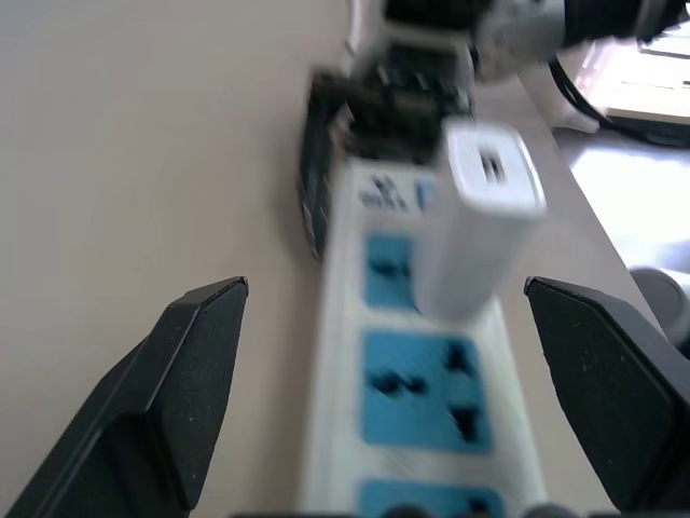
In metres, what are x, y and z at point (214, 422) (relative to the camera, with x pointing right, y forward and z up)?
(-0.025, 0.081, -0.031)

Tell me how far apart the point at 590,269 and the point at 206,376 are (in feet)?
0.639

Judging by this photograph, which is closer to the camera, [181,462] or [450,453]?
[181,462]

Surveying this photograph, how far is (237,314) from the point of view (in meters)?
0.101

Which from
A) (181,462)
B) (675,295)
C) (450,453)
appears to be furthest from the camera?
(675,295)

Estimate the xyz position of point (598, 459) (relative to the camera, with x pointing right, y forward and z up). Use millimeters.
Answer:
(45, 75, -35)

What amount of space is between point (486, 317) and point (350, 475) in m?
0.062

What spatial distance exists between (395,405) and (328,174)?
0.369ft

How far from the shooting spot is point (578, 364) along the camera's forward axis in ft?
0.269

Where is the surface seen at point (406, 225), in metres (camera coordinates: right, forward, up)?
(0.022, 0.154, 0.013)

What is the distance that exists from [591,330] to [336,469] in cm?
6.4

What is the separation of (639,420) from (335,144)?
16.8 cm

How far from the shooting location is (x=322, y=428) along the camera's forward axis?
10.8cm

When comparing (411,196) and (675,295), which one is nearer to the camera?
(411,196)

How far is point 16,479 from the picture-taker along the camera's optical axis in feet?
0.414

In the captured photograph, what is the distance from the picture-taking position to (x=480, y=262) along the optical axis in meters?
0.112

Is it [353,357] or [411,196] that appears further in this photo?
[411,196]

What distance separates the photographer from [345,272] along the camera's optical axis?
0.456 feet

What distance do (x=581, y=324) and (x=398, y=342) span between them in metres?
0.053

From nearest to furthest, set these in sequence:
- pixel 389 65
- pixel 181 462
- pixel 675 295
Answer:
pixel 181 462, pixel 389 65, pixel 675 295

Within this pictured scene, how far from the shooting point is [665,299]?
12.98 inches

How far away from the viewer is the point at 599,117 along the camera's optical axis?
12.72 inches

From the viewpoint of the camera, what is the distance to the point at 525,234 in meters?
0.105
